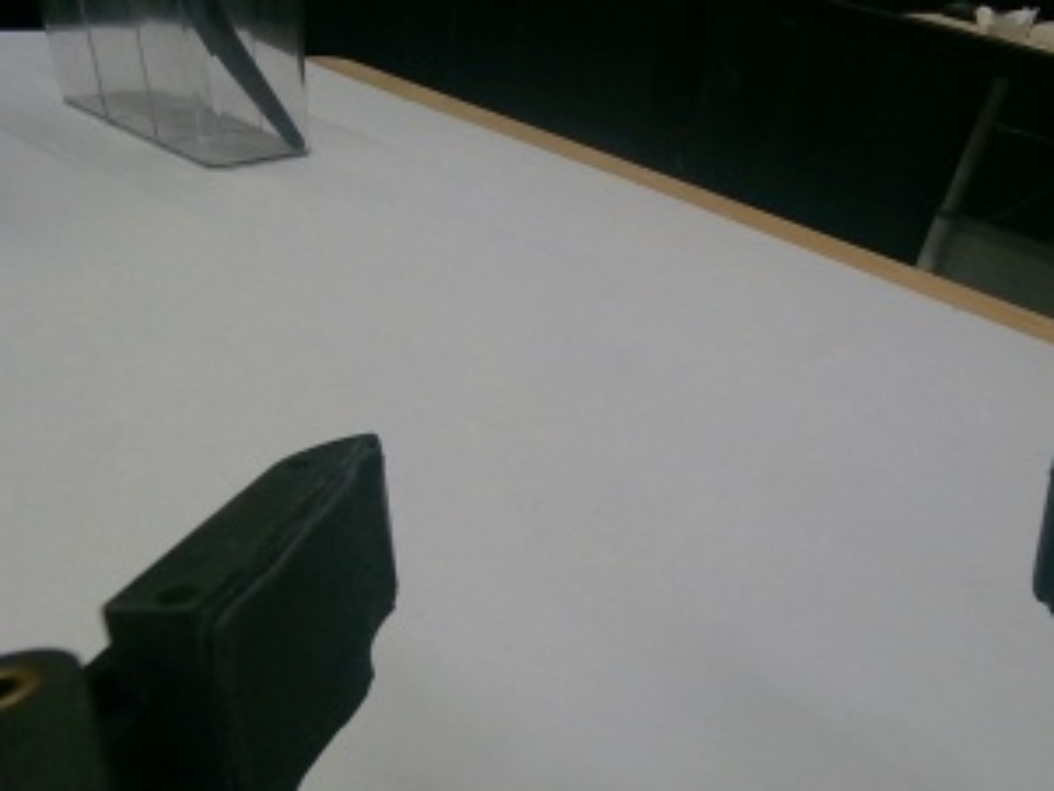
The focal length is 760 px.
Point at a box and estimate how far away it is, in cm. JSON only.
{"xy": [187, 71], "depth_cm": 34.6}
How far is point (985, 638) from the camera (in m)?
0.203
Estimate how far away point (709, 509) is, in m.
0.226
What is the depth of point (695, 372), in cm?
29.1
